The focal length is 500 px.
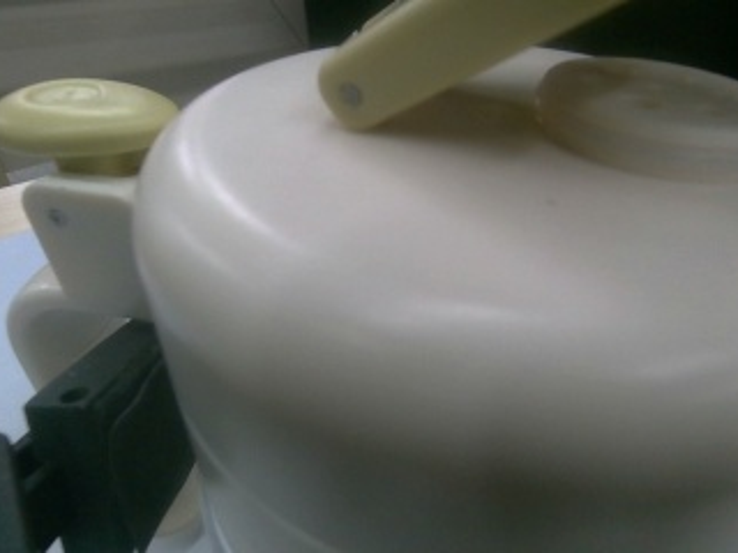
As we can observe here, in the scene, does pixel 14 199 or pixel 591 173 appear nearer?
pixel 591 173

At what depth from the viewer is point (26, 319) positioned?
7.2 cm

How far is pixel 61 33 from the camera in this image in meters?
1.141

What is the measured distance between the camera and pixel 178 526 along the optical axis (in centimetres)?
12.1

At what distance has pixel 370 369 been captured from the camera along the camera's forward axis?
3.4 centimetres

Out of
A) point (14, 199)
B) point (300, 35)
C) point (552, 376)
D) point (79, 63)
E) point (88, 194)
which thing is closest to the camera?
point (552, 376)

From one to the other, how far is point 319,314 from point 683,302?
0.025 meters

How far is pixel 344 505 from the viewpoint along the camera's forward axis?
0.041 m

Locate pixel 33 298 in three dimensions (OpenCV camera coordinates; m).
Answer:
(-0.045, 0.003, 0.070)

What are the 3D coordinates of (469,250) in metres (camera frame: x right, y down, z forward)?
(0.008, -0.002, 0.037)

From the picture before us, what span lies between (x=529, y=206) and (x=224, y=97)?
3.7cm

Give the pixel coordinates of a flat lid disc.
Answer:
[665,114]

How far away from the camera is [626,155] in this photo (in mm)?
43

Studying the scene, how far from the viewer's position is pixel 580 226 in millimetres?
38

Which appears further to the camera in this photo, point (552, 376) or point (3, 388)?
point (3, 388)

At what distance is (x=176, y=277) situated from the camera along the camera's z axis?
0.041 m

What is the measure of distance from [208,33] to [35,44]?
37.3 cm
